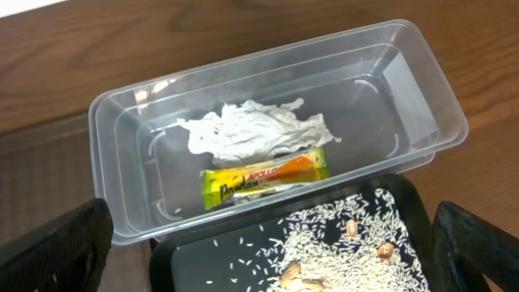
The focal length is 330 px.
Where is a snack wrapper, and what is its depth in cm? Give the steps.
Pixel: (237, 185)
Opposite edges: (202, 191), (325, 164)
Size in pixels = sqrt((325 - 202)^2 + (191 - 164)^2) = 126 px
Actual size ≈ 13.5 cm
Depth = focal length * actual size / size in pixels = 330 * 13.5 / 126 = 35.4 cm
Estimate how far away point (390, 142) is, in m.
0.383
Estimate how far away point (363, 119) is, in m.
0.393
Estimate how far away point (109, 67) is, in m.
0.417
